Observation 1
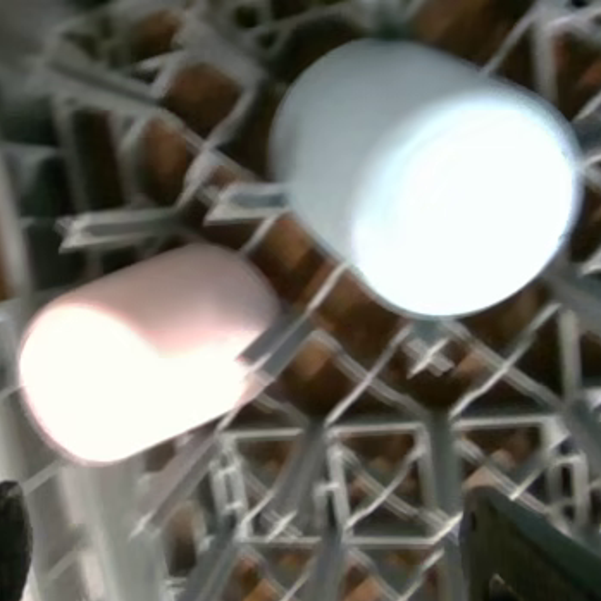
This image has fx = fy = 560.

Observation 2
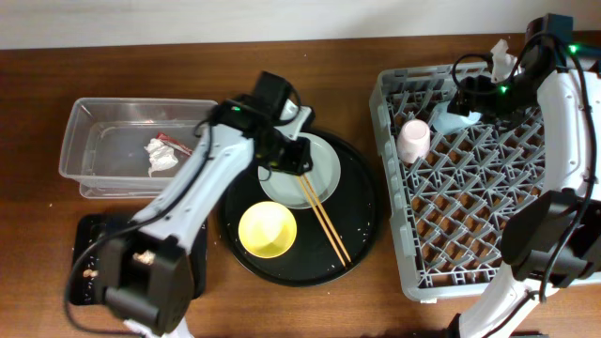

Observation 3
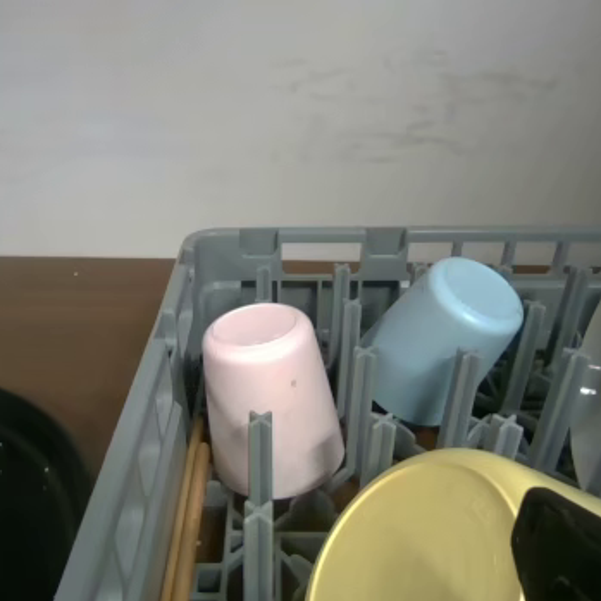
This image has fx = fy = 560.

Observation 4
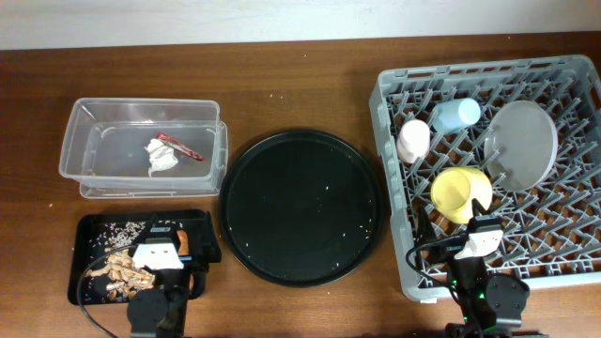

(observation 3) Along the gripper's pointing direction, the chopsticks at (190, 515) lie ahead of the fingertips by 144 mm.
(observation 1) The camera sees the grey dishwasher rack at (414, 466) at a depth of 250 mm.
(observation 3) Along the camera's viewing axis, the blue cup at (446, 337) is 303 mm out.
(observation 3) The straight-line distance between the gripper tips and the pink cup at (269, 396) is 178 mm.
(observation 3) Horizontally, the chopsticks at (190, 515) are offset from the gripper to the left.
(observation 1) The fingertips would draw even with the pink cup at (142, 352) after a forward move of 79 mm.
